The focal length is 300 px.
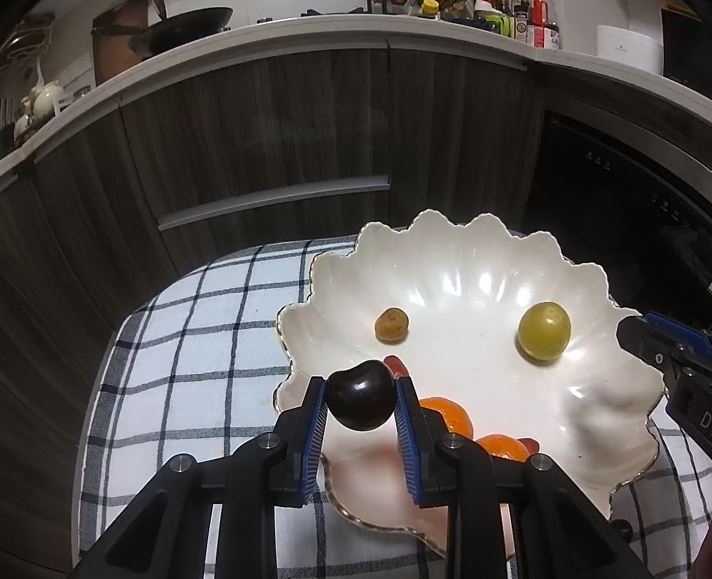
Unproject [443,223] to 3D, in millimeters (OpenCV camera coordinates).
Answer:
(85, -65, 277)

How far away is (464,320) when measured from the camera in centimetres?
25.6

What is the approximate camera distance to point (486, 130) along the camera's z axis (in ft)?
2.010

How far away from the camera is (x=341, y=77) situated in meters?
0.497

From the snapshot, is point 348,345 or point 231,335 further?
point 231,335

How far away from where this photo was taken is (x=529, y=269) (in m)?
0.255

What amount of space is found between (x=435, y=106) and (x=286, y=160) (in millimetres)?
357

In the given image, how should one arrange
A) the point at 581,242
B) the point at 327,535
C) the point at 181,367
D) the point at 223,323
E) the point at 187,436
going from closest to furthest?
the point at 327,535
the point at 187,436
the point at 181,367
the point at 223,323
the point at 581,242

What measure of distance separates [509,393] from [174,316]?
33.1cm

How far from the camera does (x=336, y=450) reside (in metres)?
0.144

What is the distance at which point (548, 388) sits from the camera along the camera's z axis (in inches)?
7.64

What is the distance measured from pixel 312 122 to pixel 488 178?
1.556ft

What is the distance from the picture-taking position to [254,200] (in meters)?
0.647

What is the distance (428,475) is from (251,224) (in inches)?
27.88

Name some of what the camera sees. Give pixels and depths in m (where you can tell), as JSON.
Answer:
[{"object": "black appliance", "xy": [629, 213]}, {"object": "dark cherry", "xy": [360, 401], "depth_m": 0.107}, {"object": "green grape", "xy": [544, 331], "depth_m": 0.196}, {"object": "wok", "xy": [185, 27]}, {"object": "white scalloped bowl", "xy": [460, 270], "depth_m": 0.277}, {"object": "small brown fruit", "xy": [392, 324], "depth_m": 0.231}]

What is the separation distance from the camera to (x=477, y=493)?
0.052 metres

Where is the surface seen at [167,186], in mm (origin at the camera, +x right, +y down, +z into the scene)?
(-439, -249, 565)

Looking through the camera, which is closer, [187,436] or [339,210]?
[187,436]
